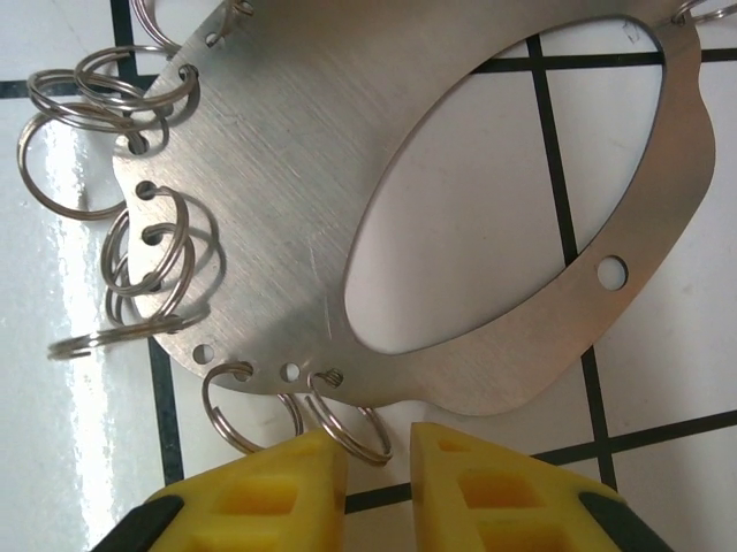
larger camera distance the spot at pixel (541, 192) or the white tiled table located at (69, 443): the spot at pixel (541, 192)
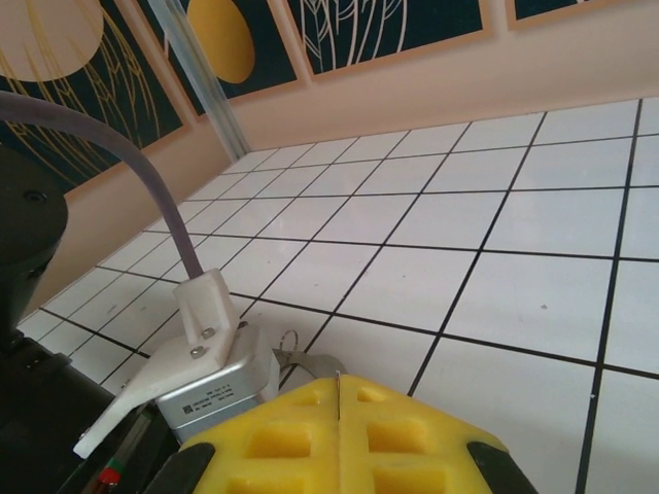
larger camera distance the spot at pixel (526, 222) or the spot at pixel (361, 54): the spot at pixel (361, 54)
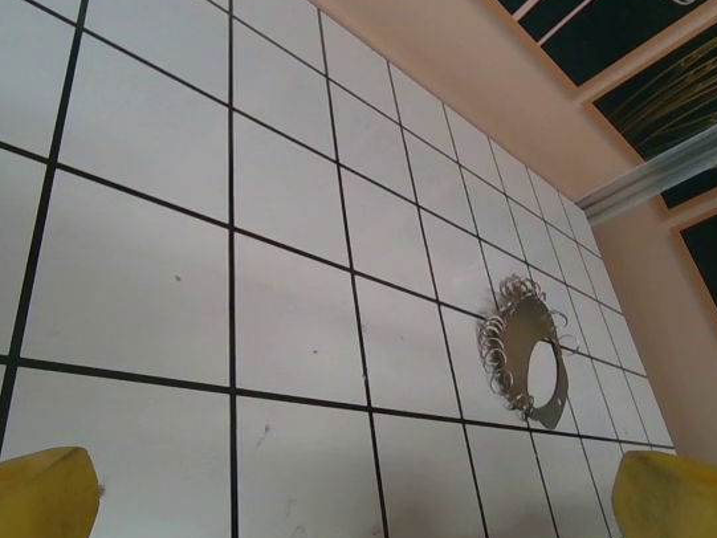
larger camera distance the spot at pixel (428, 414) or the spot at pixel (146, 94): the spot at pixel (428, 414)
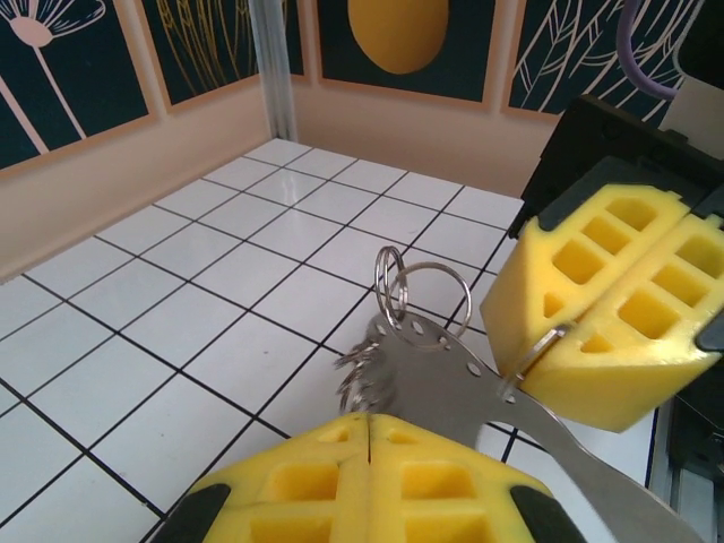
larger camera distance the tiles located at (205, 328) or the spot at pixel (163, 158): the spot at pixel (163, 158)
